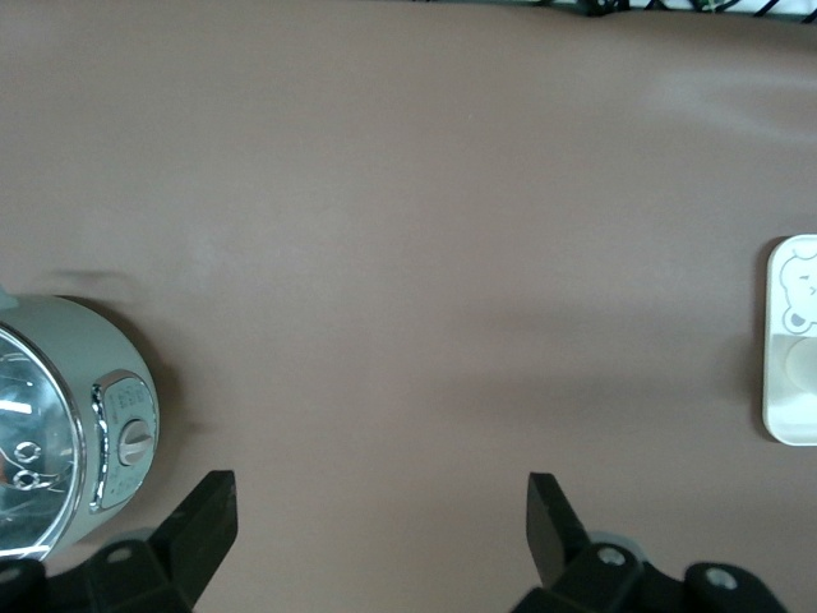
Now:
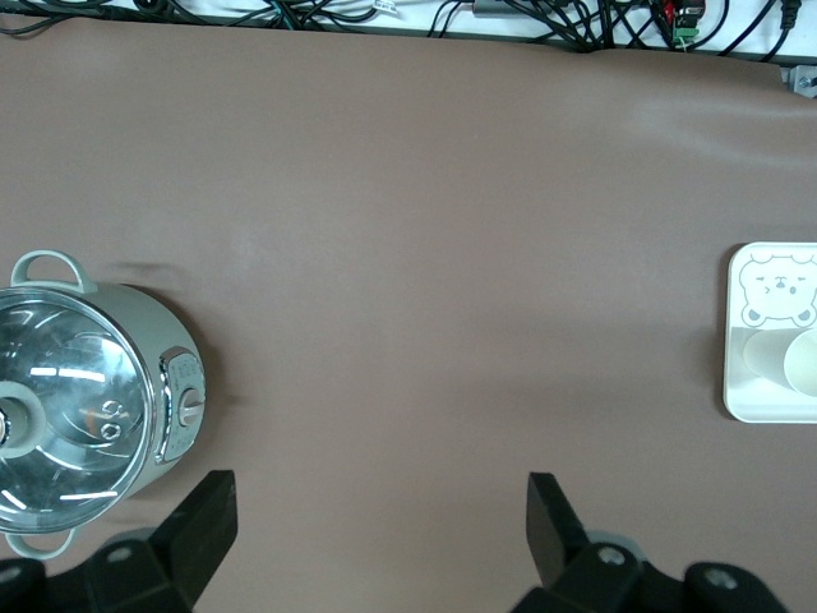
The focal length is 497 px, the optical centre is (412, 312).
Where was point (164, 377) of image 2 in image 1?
[97, 408]
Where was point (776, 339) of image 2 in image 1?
out of view
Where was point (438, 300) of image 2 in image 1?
[429, 309]
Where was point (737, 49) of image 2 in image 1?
[774, 9]
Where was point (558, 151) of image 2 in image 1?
[566, 132]
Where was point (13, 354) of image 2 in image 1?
out of view
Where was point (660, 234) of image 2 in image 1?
[687, 227]
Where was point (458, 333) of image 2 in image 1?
[454, 347]
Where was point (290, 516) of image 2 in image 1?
[262, 560]
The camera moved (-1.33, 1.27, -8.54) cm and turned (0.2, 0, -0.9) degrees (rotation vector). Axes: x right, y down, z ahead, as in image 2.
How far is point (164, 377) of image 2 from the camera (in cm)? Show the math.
Match in image 1: (97, 408)
Lens distortion: small
With the camera's turn undone = (97, 408) rotated by (-0.2, 0, 0.9) degrees = (95, 405)
Disparity in x = 95 − 164 = -69 px
Pixels from centre = 95 − 412 = -317 px
Depth = (focal length × move right − pixels from centre × move ahead) / disparity = (497 × (-1.33) − (-317) × (-8.54)) / (-69) = (-661.01 − 2707.18) / (-69) = -3368.19 / (-69) = 48.8 cm
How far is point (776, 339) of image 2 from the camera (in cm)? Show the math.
Match in image 1: out of view, so can't triangulate
Estimated depth ≈ 55.5 cm
